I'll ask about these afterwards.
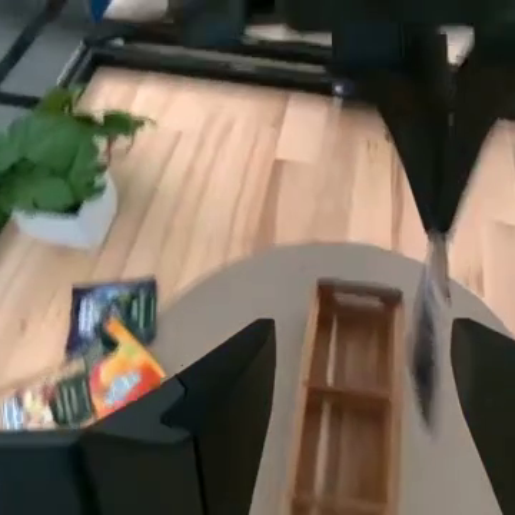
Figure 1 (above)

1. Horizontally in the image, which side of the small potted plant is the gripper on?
right
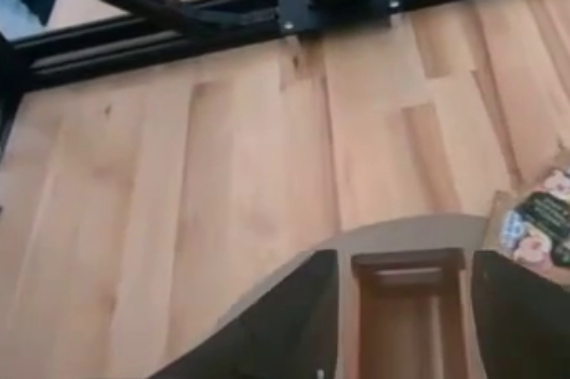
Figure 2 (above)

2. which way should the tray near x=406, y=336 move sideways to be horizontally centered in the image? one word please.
left
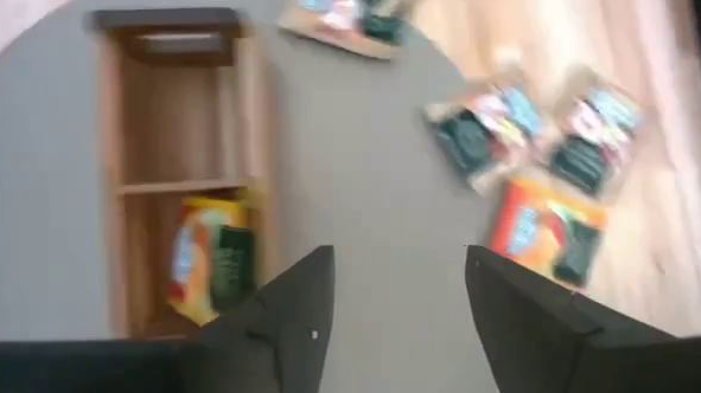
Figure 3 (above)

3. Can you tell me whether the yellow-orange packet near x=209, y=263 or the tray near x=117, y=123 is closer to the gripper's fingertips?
the yellow-orange packet
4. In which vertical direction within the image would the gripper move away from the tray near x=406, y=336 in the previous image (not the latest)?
up
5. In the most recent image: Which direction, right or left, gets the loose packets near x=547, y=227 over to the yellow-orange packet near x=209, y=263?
left
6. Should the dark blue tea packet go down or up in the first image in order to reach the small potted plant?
up
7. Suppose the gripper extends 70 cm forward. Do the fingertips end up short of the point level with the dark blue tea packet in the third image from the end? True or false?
false
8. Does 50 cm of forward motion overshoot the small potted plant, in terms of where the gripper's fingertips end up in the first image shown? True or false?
true
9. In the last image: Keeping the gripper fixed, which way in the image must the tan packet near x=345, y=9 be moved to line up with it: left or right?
right
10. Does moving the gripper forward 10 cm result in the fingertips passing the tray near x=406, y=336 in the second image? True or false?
false
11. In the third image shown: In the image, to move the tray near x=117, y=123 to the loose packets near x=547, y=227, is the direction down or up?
down
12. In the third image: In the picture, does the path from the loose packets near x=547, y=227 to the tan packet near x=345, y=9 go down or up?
up
